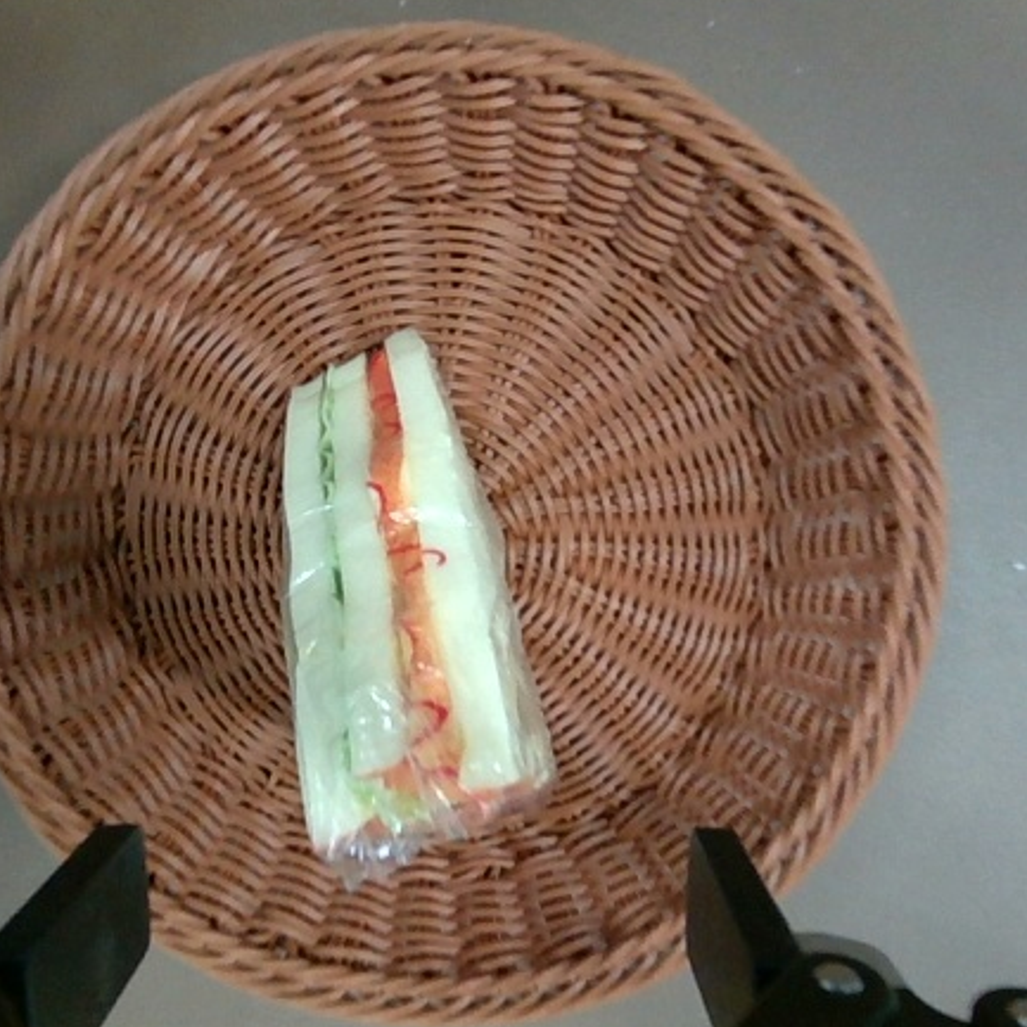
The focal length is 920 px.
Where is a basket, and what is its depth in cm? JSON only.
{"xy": [772, 442], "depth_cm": 30.0}
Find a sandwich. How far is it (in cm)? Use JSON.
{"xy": [402, 606], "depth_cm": 22.2}
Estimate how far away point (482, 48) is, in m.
0.25
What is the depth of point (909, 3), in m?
0.30
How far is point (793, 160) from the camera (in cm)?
30.7
